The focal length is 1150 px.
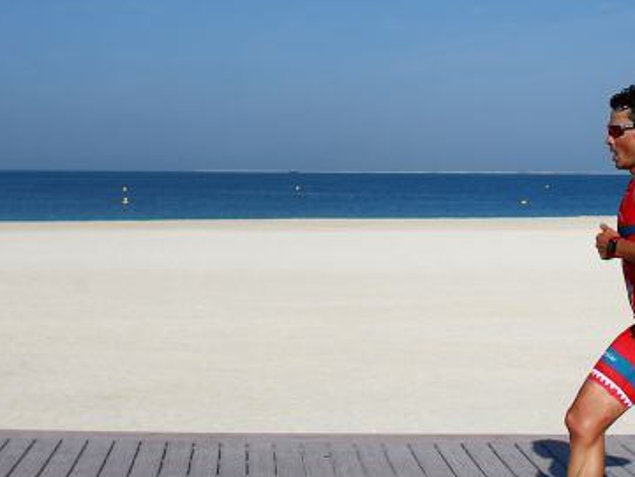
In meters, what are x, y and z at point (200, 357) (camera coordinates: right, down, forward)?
(-1.28, 1.30, 12.88)

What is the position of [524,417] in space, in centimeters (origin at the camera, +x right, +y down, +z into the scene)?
(174, 150, 968)

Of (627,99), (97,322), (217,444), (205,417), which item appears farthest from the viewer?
(97,322)

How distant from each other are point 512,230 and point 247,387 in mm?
29972

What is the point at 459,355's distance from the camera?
1285cm

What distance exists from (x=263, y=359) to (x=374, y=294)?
261 inches

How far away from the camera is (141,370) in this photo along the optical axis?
1213cm

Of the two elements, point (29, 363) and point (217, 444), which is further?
point (29, 363)

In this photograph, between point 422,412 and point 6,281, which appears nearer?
point 422,412

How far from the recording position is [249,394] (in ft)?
35.1

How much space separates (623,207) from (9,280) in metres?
18.6

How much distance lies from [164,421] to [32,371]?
2.94 metres

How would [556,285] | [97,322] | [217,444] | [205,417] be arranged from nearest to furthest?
[217,444] → [205,417] → [97,322] → [556,285]

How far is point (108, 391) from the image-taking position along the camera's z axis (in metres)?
11.0

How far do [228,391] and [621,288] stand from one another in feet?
37.1

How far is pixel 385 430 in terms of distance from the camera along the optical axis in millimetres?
9105

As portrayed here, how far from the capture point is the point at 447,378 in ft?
37.5

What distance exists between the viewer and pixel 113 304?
58.6 feet

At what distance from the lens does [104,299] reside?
61.0ft

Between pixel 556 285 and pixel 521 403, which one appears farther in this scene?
pixel 556 285

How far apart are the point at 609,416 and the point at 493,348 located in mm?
8912

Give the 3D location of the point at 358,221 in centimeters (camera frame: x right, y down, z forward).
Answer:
(177, -71, 4894)

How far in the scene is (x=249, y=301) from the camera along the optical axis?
18268 mm
